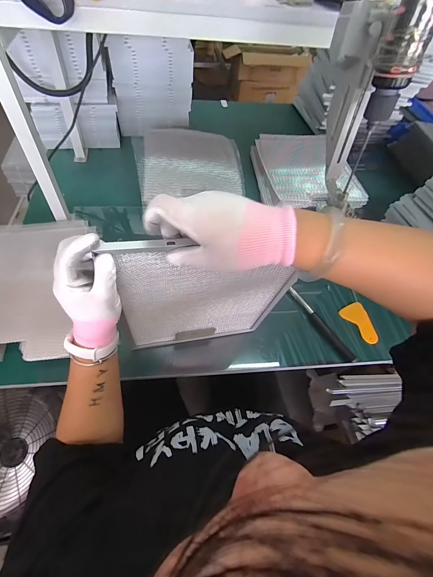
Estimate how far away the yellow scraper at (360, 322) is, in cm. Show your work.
Edges: (344, 307), (378, 342)
True size ≈ 12.1 cm
Apparent size = sqrt((378 - 344)^2 + (342 - 307)^2) = 49 px
Focal length ≈ 260 px
Distance from the camera = focal length * true size / apparent size = 260 * 12.1 / 49 = 64.2 cm
